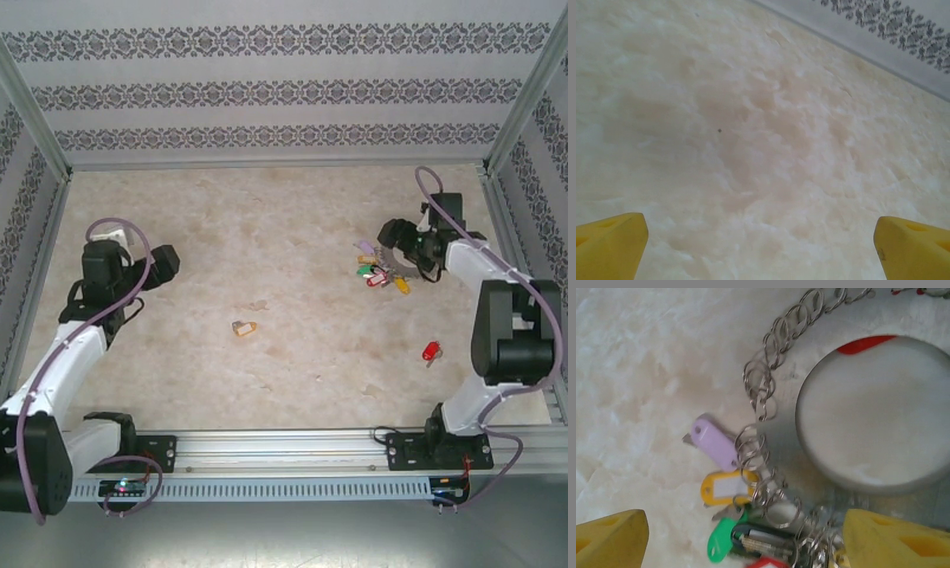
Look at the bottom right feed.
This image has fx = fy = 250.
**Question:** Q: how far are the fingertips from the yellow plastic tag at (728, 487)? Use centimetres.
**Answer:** Around 9.1 cm

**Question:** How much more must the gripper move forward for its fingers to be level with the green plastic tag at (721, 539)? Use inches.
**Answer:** Around 2.2 in

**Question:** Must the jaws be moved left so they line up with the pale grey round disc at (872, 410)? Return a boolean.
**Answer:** False

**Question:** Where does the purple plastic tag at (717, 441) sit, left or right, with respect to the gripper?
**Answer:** Left

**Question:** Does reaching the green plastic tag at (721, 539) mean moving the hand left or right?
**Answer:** Left

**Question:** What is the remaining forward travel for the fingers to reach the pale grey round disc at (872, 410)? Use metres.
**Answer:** Around 0.063 m

